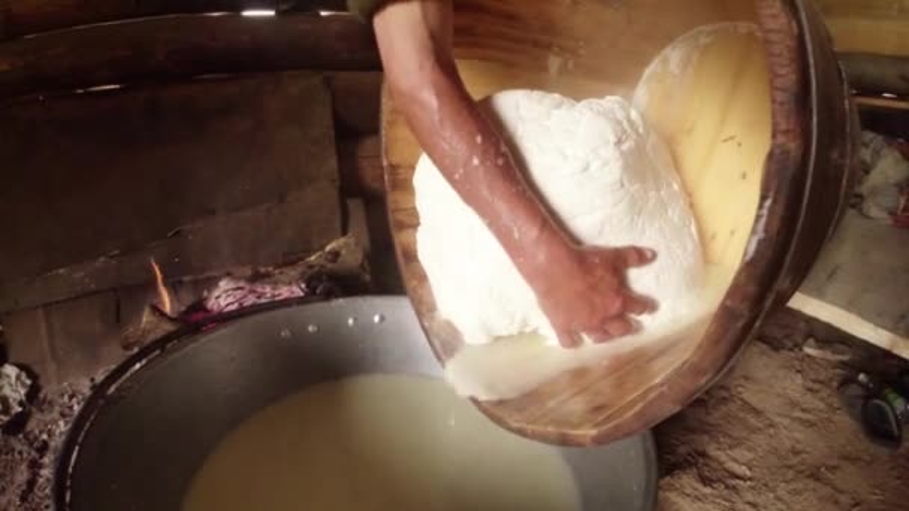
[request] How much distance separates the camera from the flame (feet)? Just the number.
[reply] 7.4
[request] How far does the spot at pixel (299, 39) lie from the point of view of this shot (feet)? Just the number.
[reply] 7.4
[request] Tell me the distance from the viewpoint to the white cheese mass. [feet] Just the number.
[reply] 4.5
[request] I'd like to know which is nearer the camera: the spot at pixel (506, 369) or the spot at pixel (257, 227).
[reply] spot at pixel (506, 369)
